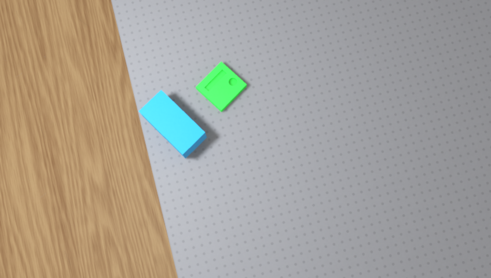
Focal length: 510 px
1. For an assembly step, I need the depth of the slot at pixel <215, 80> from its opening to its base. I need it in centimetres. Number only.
0.4
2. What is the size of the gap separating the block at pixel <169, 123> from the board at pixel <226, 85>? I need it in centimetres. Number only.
4.8
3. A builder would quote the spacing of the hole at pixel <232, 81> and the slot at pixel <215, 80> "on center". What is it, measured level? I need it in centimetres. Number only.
3.0
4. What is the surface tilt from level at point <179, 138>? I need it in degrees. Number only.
0
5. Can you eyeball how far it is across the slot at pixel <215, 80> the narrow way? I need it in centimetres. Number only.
1.0
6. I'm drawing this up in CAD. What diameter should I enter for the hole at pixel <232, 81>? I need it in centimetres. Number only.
1.5
